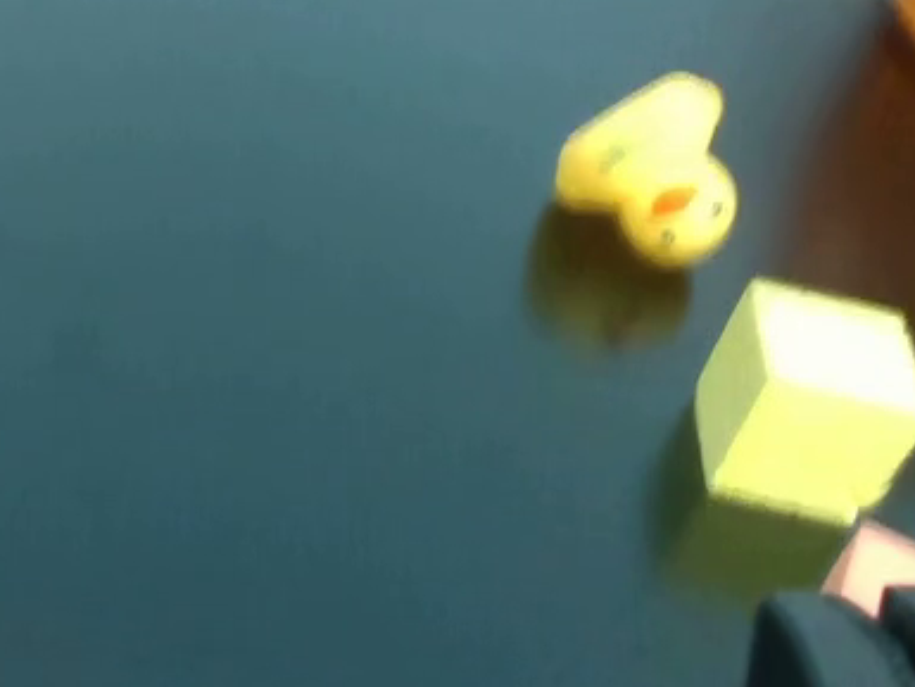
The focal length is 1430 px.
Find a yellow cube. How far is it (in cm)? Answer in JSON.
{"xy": [813, 410], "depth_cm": 31.4}
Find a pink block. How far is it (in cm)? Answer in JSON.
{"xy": [882, 559], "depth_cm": 27.2}
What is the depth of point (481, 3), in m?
0.516
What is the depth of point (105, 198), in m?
0.373
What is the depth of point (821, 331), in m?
0.327
